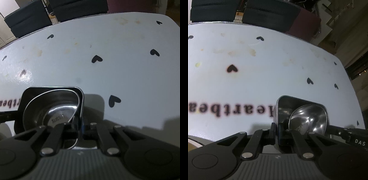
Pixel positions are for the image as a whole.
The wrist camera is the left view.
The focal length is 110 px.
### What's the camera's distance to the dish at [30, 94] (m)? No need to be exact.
0.19 m

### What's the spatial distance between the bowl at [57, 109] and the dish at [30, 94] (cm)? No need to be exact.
6 cm

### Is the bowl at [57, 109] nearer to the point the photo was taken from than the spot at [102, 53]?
Yes

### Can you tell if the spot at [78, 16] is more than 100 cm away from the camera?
No

